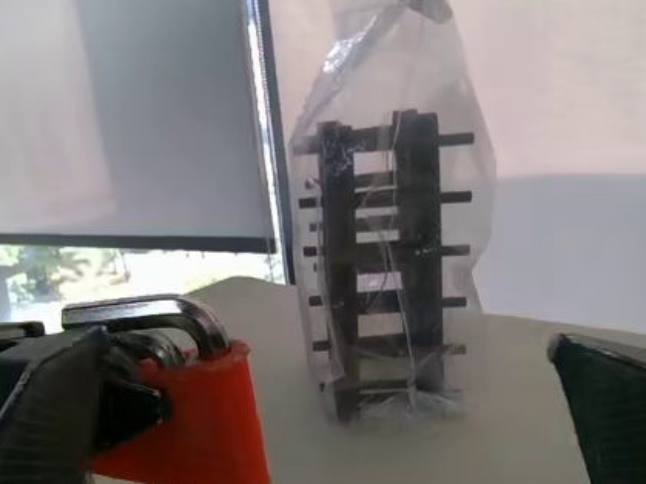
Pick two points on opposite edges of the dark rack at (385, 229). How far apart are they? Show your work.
Actual size ≈ 19.0 cm
Opposite edges: (385, 125), (385, 395)
Size in pixels = 395 − 125 = 270 px
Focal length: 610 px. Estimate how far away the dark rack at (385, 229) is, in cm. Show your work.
Depth = focal length × actual size ÷ size in pixels = 610 × 19.0 ÷ 270 = 42.9 cm
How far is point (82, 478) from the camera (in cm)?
9.1
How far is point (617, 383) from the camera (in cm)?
8.3
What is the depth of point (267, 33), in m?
0.859
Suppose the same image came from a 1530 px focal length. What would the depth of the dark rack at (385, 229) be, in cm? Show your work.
Depth = focal length × actual size ÷ size in pixels = 1530 × 19.0 ÷ 270 = 107.7 cm
